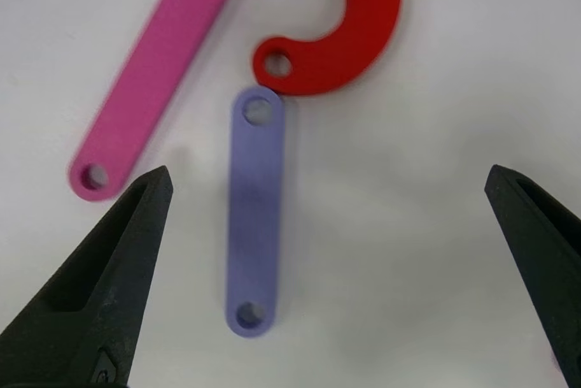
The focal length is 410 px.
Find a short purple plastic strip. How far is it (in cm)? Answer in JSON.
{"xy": [258, 114], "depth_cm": 14.5}
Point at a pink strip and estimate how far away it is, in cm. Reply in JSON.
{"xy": [105, 152], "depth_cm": 14.0}
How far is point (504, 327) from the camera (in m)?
0.157
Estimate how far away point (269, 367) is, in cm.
15.2
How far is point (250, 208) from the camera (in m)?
0.144
